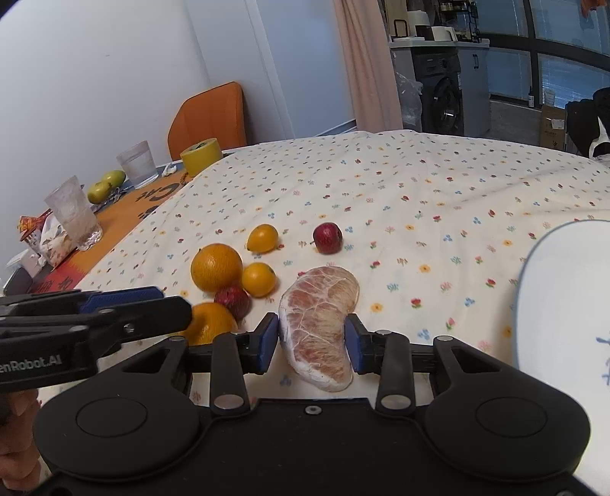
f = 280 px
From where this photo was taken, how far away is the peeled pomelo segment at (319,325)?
around 13.4 cm
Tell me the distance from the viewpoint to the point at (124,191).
around 62.5 cm
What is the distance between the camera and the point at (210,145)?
around 48.9 cm
